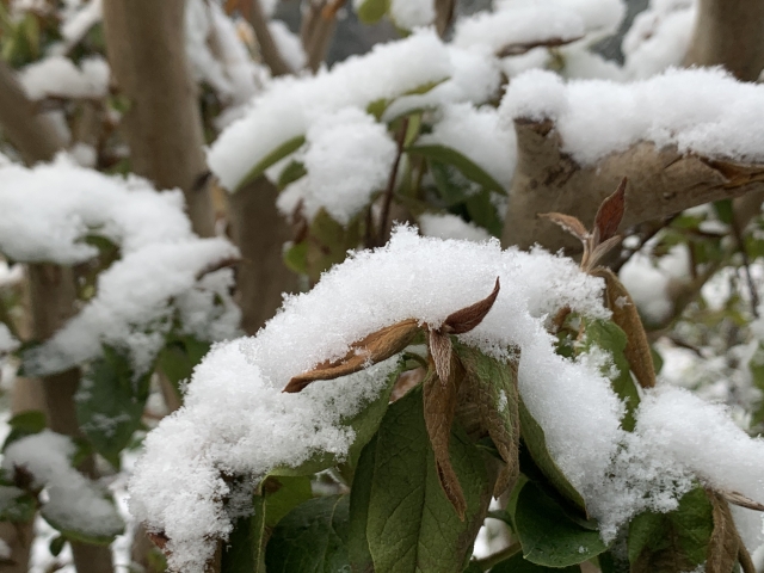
Operator: I'm curious how wide the green leaf at (111, 404) is. Report lengths in cm. Digits only.
Robot: 4
Operator: Guess the length of the curled dry leaf at (442, 429). Report lengths in cm. Digits only.
Robot: 5
Operator: I want to know how far the curled dry leaf at (442, 429) is from the thin twig at (392, 185). Report lengths in cm. Digits only.
Robot: 19
